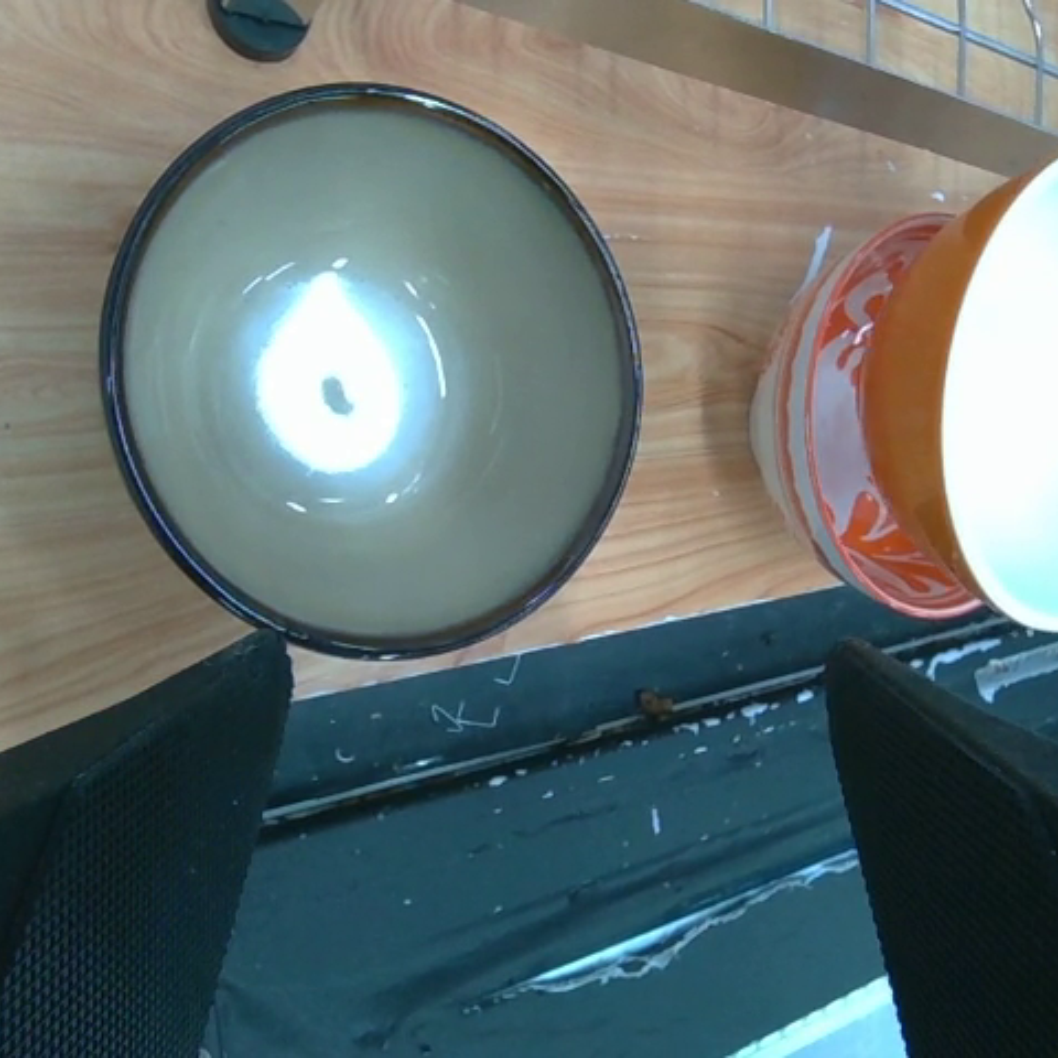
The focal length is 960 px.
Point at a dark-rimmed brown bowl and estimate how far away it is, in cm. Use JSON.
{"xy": [366, 364], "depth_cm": 23.6}
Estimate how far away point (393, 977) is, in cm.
25.7
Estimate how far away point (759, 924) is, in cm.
32.3
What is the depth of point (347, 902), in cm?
25.0
